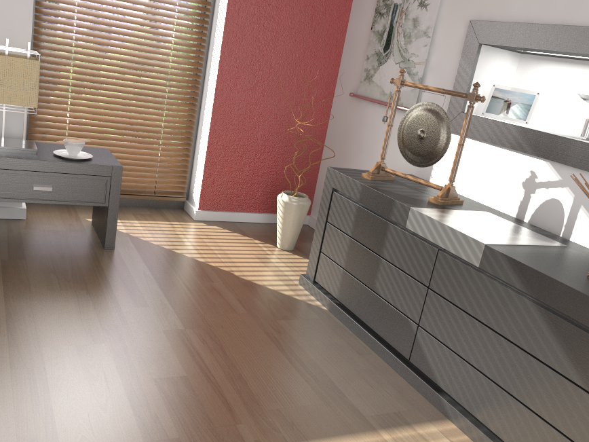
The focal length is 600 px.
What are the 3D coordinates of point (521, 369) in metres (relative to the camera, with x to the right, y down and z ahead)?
(0.68, 0.45, 1.81)

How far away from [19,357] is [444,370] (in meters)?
1.42

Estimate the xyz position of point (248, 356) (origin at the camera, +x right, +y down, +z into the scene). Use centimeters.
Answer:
(-17, 50, 220)

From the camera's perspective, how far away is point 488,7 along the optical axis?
2740 millimetres

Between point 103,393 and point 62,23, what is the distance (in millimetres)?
2200

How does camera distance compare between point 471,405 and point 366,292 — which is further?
point 366,292

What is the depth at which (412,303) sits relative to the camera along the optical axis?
226 centimetres

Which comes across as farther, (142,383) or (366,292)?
(366,292)

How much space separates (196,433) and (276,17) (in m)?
2.57

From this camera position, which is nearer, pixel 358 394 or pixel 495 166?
pixel 358 394

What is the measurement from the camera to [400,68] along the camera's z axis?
3.26 metres

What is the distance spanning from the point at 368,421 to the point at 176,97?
2377mm

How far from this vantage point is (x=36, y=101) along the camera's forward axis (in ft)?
9.02

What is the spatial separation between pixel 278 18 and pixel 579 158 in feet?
6.46

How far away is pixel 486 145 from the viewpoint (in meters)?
2.72

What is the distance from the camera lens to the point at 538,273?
1.77 metres

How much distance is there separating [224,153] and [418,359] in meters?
1.93

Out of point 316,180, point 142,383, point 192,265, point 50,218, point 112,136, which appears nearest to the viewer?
point 142,383

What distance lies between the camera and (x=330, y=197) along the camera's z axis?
2804 mm

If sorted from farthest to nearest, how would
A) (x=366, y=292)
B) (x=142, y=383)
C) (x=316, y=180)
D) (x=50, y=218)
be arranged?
(x=316, y=180) → (x=50, y=218) → (x=366, y=292) → (x=142, y=383)

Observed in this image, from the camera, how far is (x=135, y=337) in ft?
7.16

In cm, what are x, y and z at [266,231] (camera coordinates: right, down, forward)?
(-18, 7, 375)

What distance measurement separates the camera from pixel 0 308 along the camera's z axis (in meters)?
2.20
